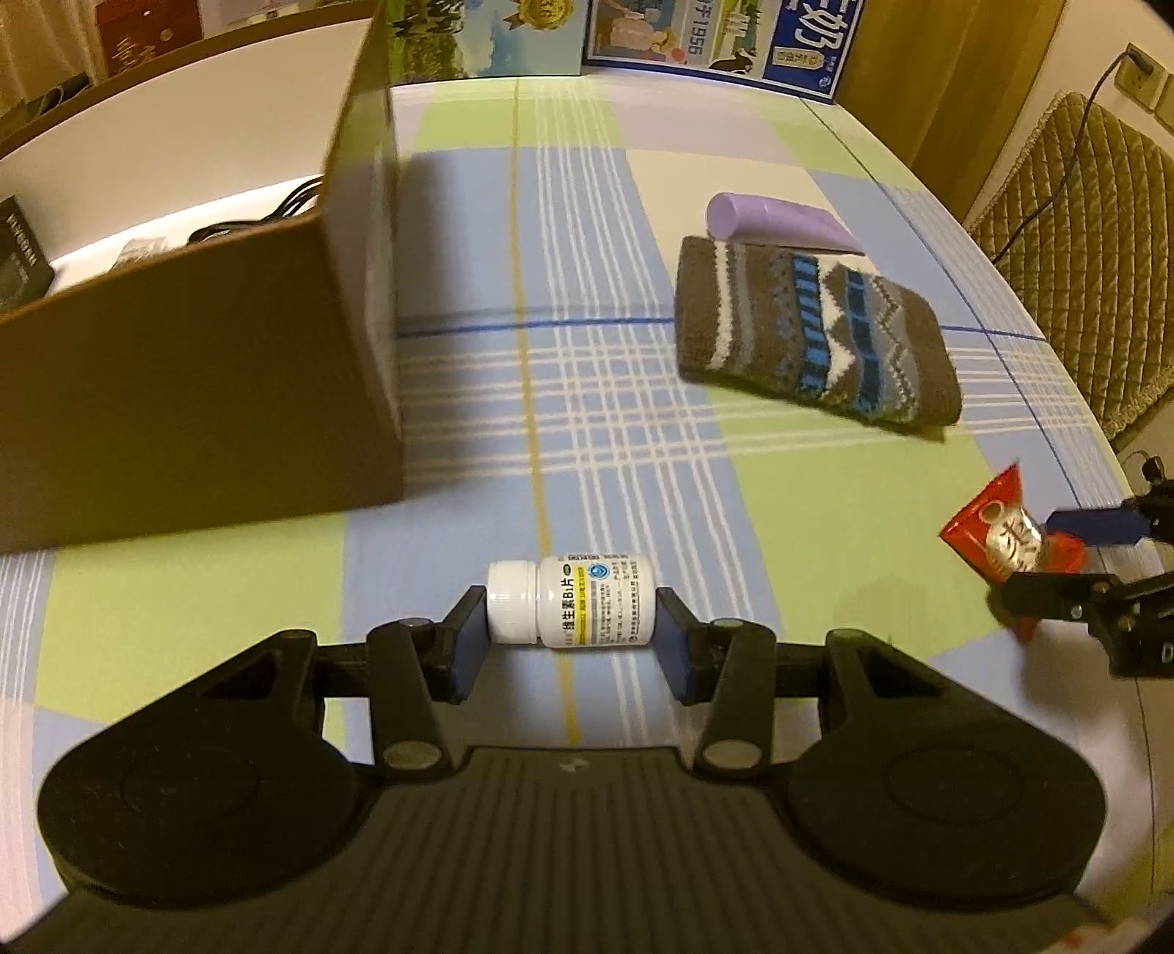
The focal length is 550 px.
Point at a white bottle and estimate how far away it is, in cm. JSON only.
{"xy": [577, 601], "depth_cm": 14.1}
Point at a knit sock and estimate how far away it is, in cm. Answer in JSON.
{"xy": [784, 323], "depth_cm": 21.9}
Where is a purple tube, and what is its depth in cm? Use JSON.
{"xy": [756, 220], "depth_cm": 25.8}
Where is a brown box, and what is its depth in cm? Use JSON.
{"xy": [218, 382], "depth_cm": 11.2}
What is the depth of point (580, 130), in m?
0.342
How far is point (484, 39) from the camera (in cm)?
35.9
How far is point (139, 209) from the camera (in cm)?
24.9
